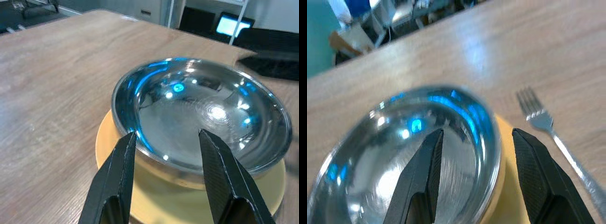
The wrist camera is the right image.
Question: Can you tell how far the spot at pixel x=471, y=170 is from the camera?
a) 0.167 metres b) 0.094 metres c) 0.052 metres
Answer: a

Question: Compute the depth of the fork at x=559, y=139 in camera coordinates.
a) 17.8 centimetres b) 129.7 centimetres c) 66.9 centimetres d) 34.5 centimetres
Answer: a

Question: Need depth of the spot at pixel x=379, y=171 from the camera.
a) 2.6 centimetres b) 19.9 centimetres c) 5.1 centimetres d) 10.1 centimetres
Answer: b

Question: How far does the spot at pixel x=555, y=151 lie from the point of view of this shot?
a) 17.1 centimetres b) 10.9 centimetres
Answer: a

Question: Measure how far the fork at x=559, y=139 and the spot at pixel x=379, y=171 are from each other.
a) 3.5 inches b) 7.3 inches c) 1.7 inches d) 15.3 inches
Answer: b

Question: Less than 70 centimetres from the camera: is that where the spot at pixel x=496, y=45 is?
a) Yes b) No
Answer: a

